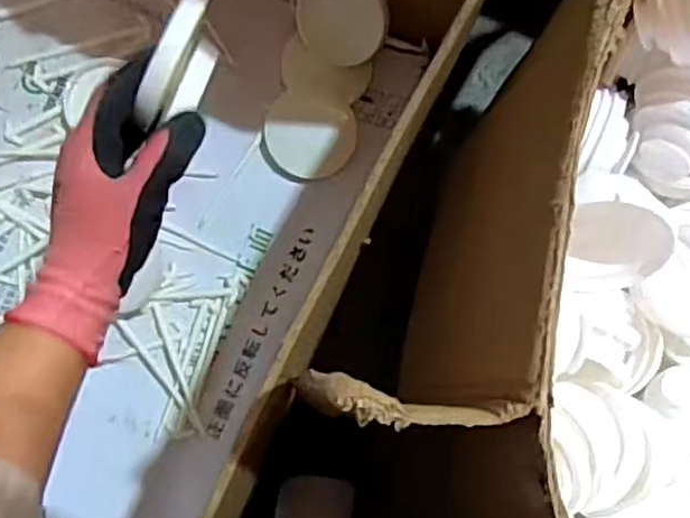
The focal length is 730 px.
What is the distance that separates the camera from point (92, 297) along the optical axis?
39.0 centimetres

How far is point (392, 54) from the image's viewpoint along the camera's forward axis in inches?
26.49

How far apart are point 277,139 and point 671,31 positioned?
371mm

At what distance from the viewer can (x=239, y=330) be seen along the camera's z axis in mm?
659

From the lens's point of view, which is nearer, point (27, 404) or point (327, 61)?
point (27, 404)

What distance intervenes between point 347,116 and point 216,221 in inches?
6.03

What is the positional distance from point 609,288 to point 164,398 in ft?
1.306

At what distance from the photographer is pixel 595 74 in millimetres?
310

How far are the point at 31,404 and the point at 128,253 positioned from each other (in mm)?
89

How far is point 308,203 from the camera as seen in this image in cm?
67.7

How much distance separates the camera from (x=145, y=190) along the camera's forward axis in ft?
1.259

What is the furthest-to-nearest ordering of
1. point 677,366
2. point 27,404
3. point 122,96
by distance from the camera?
1. point 677,366
2. point 122,96
3. point 27,404

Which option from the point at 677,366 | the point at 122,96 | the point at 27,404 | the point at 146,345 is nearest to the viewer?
the point at 27,404

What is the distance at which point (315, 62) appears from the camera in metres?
0.660

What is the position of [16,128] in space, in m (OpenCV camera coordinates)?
(-0.292, -0.116, 0.657)

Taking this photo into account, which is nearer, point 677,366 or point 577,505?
point 577,505

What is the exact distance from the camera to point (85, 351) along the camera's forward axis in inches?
15.49

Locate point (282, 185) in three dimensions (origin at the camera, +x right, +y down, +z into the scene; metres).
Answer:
(-0.057, -0.067, 0.673)

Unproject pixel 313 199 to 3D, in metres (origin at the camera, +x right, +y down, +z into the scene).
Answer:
(-0.029, -0.055, 0.677)

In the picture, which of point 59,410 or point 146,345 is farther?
point 146,345

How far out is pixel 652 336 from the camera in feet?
1.472

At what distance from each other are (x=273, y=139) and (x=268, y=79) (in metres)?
0.058

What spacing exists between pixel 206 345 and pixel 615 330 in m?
0.366
